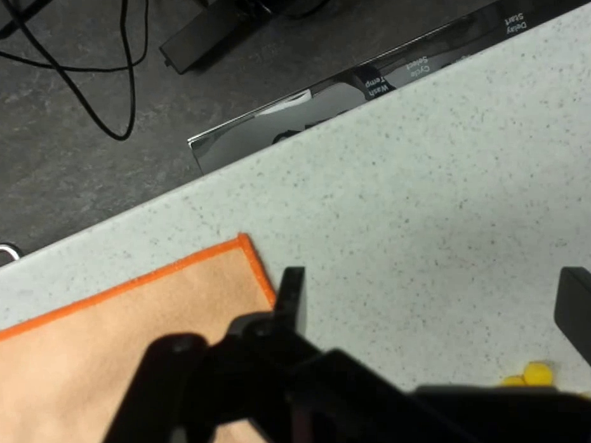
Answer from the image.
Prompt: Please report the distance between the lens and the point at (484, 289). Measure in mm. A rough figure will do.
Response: 267

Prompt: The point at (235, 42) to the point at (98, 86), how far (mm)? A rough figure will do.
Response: 346

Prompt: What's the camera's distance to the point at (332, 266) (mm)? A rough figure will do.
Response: 273

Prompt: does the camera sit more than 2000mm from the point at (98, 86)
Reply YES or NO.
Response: NO.

